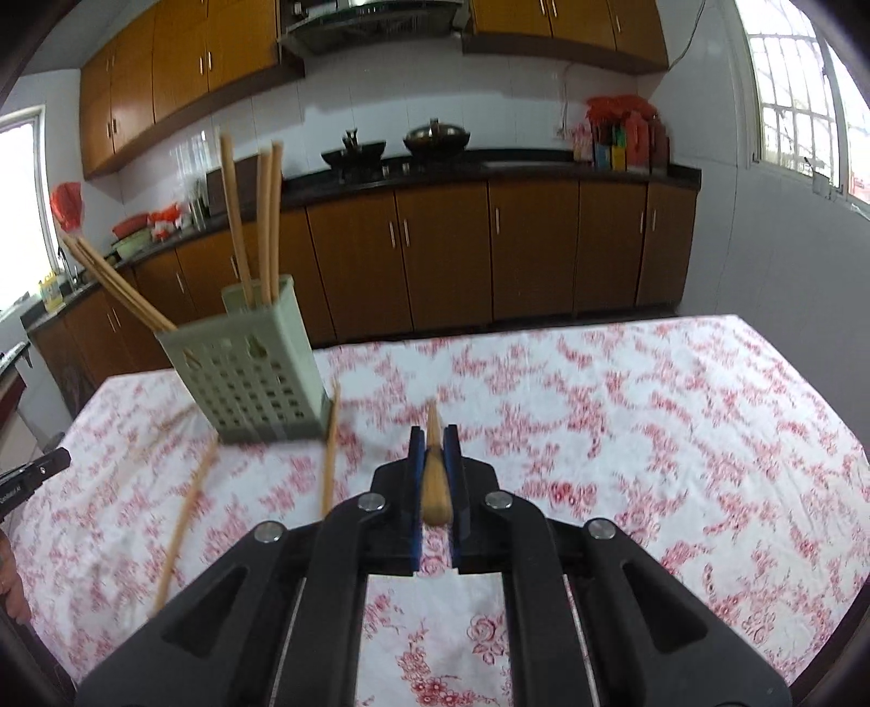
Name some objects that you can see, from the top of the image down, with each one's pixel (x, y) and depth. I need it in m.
1. red plastic bag: [610, 109], 1.273 m
2. red plastic bag: [171, 214], 1.504 m
3. green plastic basket: [254, 374], 0.253 m

